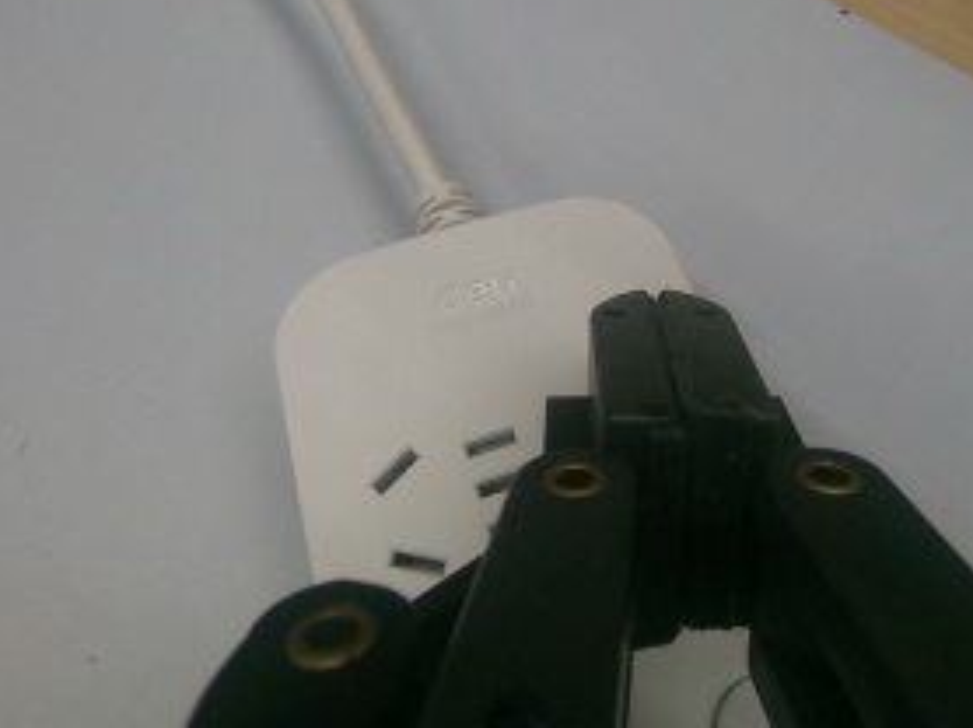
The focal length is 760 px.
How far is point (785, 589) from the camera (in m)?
0.068
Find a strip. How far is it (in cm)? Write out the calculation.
Pixel: (425, 397)
Edge pixels: (305, 530), (564, 199)
Size in pixels = √((564 − 305)² + (530 − 199)²) = 420 px
Physical size ≈ 6.8 cm
Depth = focal length × physical size / size in pixels = 760 × 6.8 / 420 = 12.3 cm
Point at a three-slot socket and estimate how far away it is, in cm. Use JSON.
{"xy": [439, 495], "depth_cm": 10.9}
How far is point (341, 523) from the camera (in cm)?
10.7
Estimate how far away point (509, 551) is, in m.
0.062
